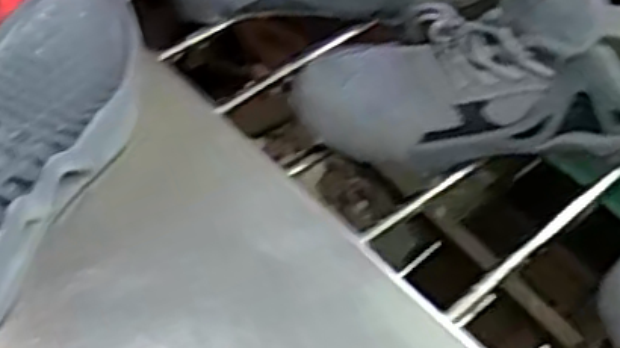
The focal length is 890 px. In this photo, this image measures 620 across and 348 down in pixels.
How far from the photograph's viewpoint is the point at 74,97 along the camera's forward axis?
565 mm

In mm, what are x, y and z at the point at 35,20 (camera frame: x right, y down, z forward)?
(-188, -105, 587)

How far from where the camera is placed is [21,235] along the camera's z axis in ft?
1.603

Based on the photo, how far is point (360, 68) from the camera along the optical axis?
2.050 ft

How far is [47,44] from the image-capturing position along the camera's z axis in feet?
1.918

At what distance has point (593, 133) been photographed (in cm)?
63.5

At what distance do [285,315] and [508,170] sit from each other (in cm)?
51.4

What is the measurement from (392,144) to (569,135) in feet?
0.385

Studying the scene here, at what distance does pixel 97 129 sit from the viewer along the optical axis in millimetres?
540

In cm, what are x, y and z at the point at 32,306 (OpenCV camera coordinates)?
(-15.6, 7.5, 49.1)

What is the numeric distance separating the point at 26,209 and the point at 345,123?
8.86 inches

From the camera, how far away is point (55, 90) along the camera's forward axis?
56.7cm

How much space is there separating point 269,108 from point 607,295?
43.0cm

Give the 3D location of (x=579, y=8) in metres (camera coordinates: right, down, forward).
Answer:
(0.164, -0.104, 0.583)

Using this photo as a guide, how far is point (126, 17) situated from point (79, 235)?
0.164 metres

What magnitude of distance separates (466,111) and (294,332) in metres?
0.191

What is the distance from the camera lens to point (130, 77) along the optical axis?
57.8cm

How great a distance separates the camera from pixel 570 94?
23.86 inches
